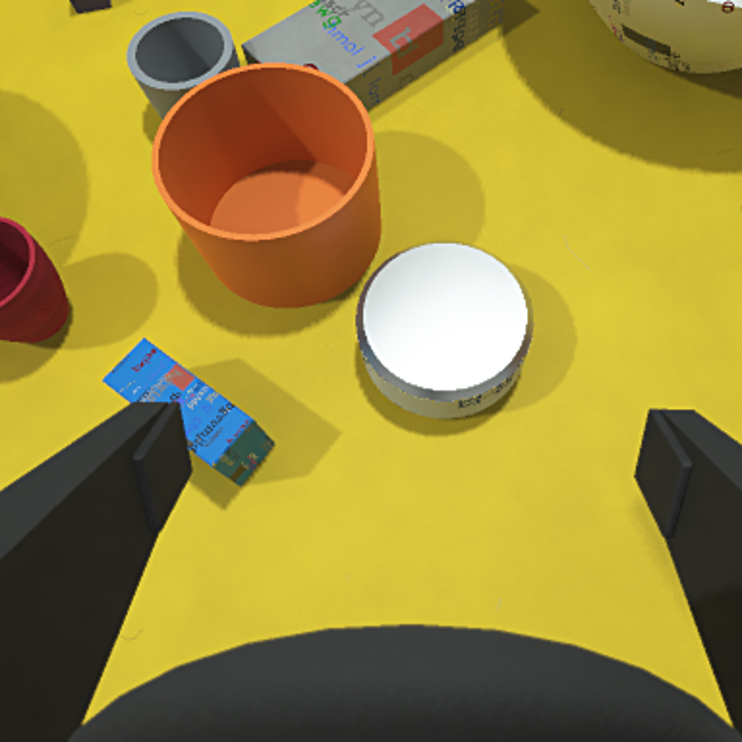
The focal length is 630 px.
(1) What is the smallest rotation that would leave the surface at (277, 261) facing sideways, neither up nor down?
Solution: around 1°
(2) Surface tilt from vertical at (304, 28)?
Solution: around 90°
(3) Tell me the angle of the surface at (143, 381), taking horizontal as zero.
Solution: around 0°
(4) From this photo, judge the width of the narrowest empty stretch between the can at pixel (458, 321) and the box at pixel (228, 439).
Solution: around 56 millimetres
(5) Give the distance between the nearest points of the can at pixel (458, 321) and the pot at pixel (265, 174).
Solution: around 16 millimetres
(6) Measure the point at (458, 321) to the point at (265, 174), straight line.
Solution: around 159 millimetres
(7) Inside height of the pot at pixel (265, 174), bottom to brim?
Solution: around 65 millimetres
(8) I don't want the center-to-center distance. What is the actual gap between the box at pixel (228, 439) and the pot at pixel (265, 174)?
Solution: around 49 millimetres
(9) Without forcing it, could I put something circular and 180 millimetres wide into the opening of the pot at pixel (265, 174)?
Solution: no
